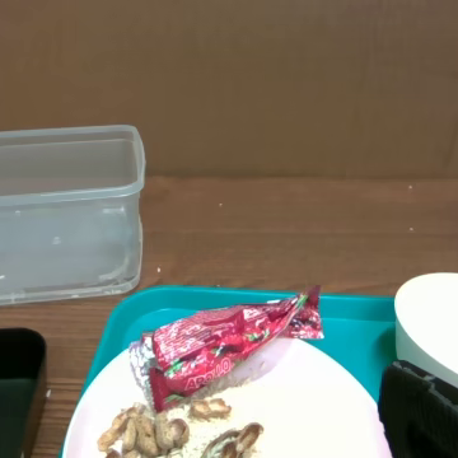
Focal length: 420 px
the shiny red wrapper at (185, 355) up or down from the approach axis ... Down
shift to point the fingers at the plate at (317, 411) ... Right 3.4 inches, down 5.8 inches
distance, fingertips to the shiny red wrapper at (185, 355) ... 6.4 inches
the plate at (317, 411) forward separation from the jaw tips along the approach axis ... 4.6 inches
